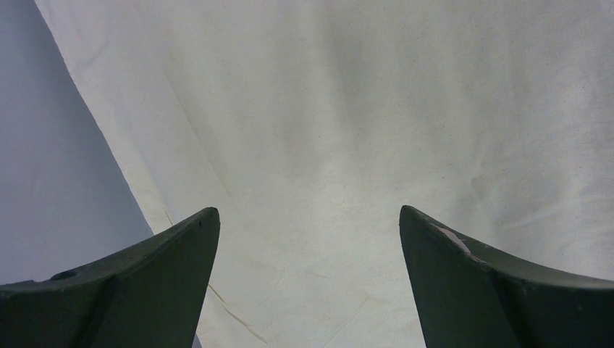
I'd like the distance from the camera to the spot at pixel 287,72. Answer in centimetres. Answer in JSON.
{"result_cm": 21.0}
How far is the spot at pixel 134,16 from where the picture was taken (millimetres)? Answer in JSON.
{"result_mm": 225}
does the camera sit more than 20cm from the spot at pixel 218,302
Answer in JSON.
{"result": true}
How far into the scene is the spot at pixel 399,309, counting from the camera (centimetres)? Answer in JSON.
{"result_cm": 25.8}
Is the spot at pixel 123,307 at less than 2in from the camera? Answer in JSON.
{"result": false}
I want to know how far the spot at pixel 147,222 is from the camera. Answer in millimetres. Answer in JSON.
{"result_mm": 303}
